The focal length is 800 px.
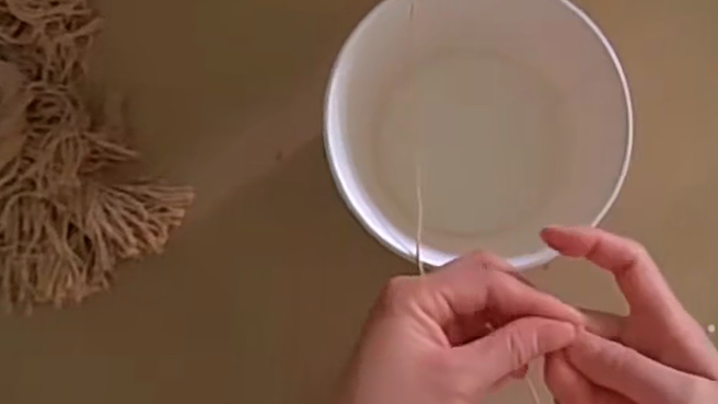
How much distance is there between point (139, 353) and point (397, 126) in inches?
9.46

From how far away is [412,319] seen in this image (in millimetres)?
340

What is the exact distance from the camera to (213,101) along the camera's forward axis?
602 millimetres

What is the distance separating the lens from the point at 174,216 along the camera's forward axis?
22.10 inches

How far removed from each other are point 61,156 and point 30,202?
3.4 centimetres

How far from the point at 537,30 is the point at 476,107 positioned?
0.065 metres

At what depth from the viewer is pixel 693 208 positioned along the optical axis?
554 mm

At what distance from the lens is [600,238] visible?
0.351 meters

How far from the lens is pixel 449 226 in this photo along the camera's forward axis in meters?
0.538

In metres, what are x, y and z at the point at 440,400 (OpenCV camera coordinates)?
(0.034, 0.079, 0.327)

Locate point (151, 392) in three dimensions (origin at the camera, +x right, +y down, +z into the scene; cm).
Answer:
(-13.9, 12.9, 59.5)

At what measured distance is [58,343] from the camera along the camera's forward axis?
0.580 metres

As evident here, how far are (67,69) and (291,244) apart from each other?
199mm

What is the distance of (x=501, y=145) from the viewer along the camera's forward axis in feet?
1.713

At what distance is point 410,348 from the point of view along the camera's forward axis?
1.081ft

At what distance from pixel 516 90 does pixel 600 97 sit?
0.182 feet

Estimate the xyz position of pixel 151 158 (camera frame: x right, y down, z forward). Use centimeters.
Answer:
(-14.0, -3.2, 58.0)

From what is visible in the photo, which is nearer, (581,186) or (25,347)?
(581,186)
